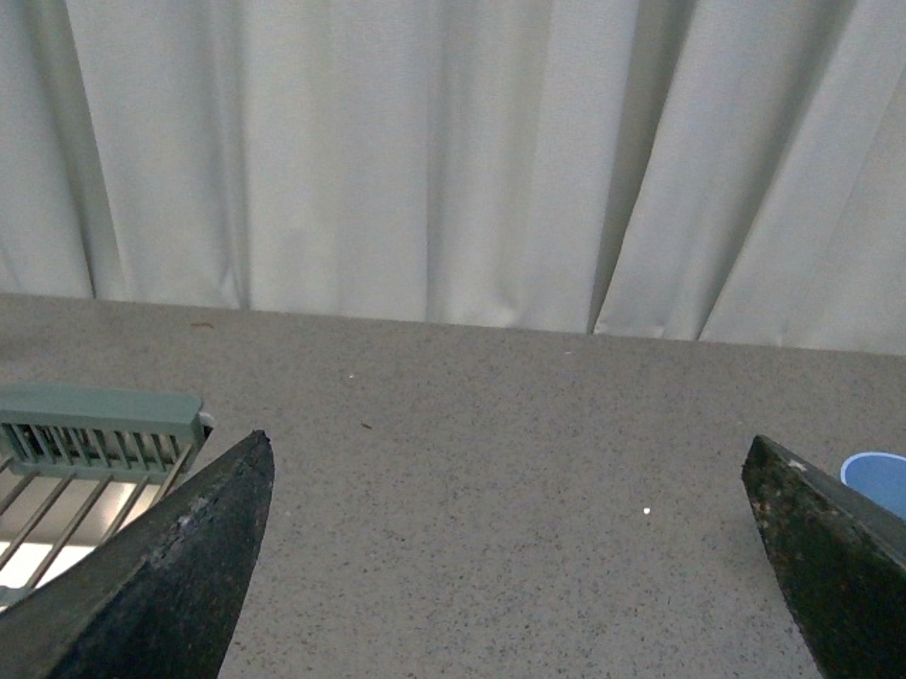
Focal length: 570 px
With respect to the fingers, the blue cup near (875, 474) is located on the right.
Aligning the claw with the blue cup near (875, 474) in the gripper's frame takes 26 cm to the right and 18 cm down.
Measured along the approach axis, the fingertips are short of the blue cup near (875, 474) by 19 cm.
